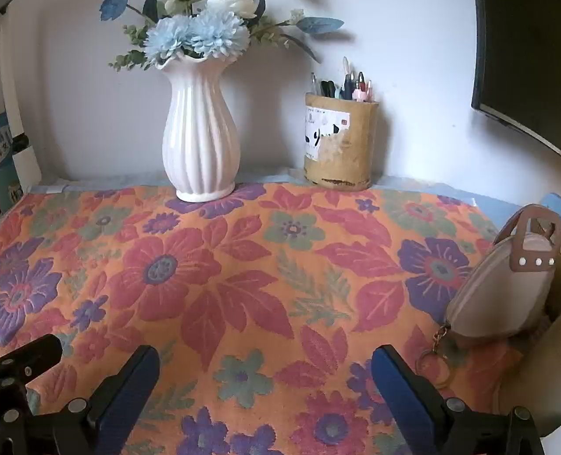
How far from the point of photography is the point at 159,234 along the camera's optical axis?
25.2cm

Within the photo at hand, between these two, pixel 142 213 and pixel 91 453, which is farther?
pixel 142 213

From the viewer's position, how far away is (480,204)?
14.06 inches

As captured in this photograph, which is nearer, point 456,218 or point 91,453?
point 91,453

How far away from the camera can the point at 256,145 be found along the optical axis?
40.0 centimetres

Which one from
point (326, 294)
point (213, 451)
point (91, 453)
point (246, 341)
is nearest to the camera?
point (91, 453)

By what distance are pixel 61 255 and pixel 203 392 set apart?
225 millimetres

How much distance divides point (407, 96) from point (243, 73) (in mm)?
243

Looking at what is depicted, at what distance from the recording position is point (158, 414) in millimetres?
109

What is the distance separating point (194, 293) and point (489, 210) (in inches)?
17.83

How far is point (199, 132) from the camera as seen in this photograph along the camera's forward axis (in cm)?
26.5

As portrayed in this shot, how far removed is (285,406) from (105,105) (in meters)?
0.478

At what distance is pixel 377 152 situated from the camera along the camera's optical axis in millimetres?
404

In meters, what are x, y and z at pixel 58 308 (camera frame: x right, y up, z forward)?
(-0.186, -0.059, 0.163)

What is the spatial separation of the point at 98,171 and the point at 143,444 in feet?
1.528

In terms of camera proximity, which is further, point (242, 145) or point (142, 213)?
point (242, 145)

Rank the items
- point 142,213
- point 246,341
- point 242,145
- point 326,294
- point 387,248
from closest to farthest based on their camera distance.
point 246,341
point 326,294
point 387,248
point 142,213
point 242,145

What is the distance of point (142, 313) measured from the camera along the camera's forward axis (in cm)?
16.9

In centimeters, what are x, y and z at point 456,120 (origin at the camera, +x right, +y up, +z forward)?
(29.2, 19.2, 35.9)

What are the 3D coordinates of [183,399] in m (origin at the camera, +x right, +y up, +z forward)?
(-0.053, -0.093, 0.119)

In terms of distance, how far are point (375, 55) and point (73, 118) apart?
1.629ft

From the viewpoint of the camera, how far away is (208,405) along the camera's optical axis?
0.118 metres

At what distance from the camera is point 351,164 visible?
0.325 metres
